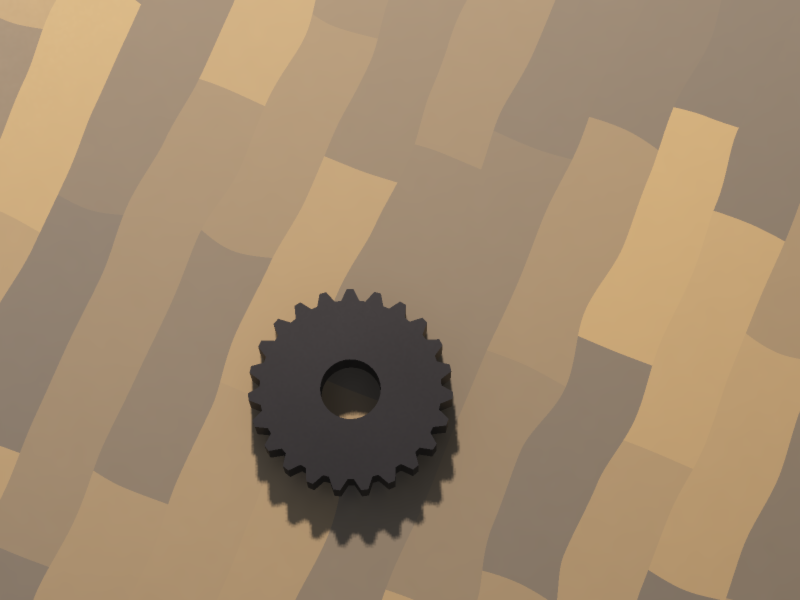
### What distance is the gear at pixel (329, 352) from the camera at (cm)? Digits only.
55.3

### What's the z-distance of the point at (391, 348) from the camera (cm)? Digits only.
55.3

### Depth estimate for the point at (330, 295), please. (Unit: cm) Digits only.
56.5

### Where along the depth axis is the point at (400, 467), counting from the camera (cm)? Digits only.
55.2

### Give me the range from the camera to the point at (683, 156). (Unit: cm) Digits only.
57.2

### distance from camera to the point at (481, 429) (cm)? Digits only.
55.8

